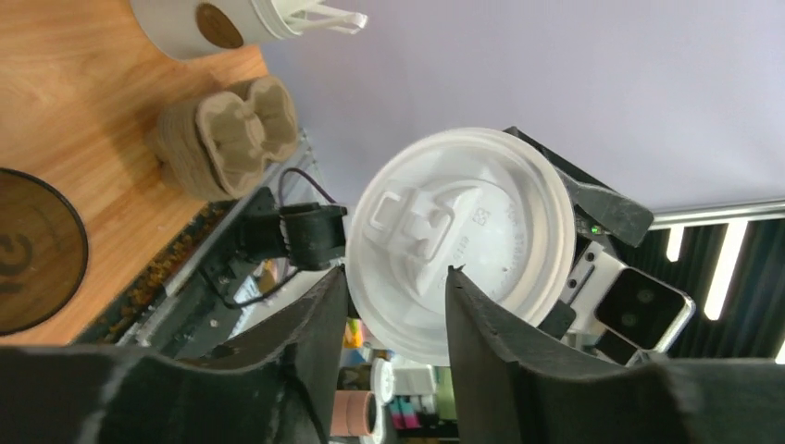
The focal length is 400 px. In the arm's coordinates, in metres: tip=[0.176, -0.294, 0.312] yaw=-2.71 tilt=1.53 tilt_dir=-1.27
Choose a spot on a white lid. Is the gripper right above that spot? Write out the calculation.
White lid: at (465, 203)
Going straight down, the gripper lands at: (358, 277)
Error right in the picture ≈ 0.000 m
Error up in the picture ≈ 0.026 m
Picture right, in the arm's axes = (cos(yaw), sin(yaw)) = (cos(-2.71), sin(-2.71)) = (-0.908, -0.418)
Picture up, in the arm's axes = (-sin(yaw), cos(yaw)) = (0.418, -0.908)
Move = error right · picture right + error up · picture up = 0.000 · (-0.908, -0.418) + 0.026 · (0.418, -0.908) = (0.011, -0.024) m
New position = tip + move = (0.176, -0.294) + (0.011, -0.024) = (0.187, -0.318) m
Distance to move = √(0.011² + (-0.024)²) = 0.026 m
Lined up (within 0.02 m)? 0.026 ≥ 0.02, so no
